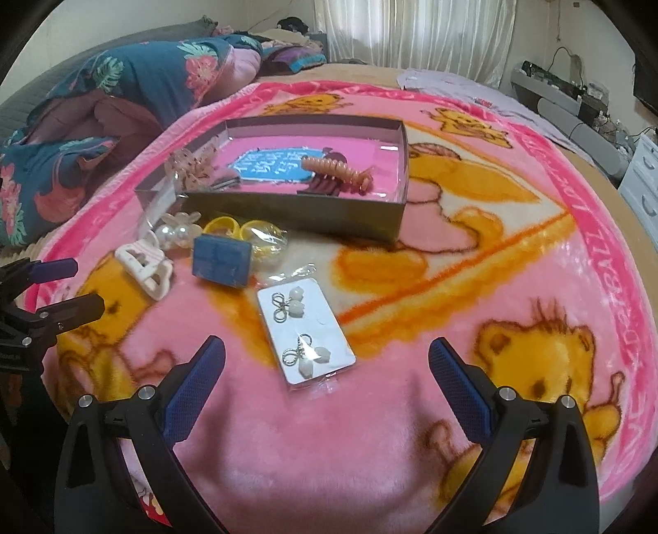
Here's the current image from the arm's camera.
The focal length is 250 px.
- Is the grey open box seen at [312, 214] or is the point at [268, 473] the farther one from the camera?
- the grey open box seen at [312, 214]
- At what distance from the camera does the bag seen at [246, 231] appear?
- 19.9 cm
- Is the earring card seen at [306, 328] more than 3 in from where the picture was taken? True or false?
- true
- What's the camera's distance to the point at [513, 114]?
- 53.9 cm
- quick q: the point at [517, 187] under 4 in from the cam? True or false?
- false
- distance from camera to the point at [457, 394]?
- 7.9 cm
